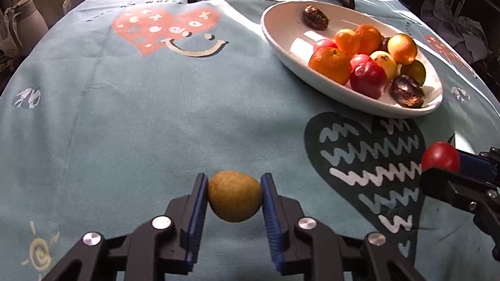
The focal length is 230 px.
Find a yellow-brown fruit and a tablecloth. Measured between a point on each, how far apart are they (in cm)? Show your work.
Yellow-brown fruit: pixel (235, 196), depth ≈ 10.4 cm
Tablecloth: pixel (119, 122), depth ≈ 18.3 cm
Offset across the image ≈ 10.4 cm
Depth offset = 18.3 − 10.4 = 7.9 cm
Total distance = √(offset across the image² + depth offset²) = √(10.4² + 7.9²) = 13.1 cm
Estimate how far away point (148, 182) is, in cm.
15.3
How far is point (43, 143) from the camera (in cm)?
15.9
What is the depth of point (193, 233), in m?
0.077
